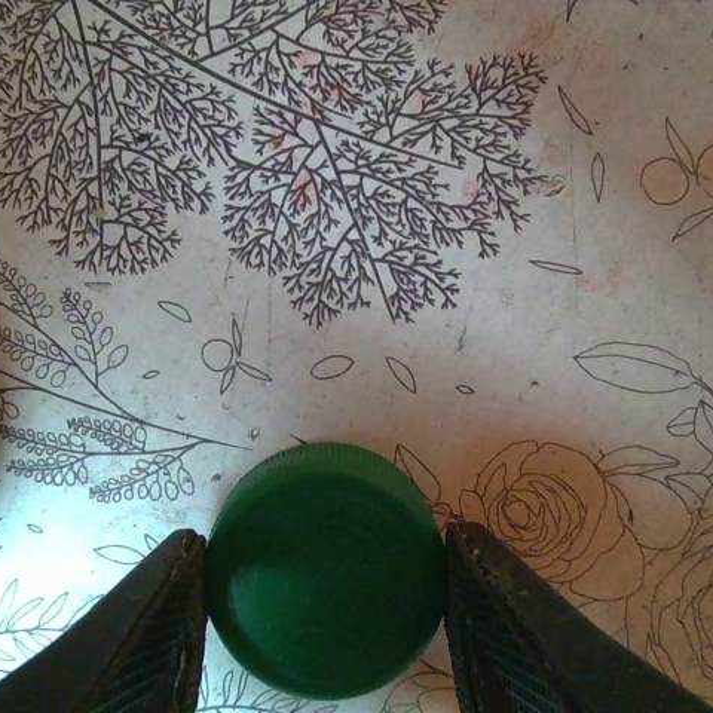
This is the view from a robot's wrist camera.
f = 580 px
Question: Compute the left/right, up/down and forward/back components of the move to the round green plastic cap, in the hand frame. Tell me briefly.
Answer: Move 0.0 cm right, 0.5 cm up and 0.4 cm back.

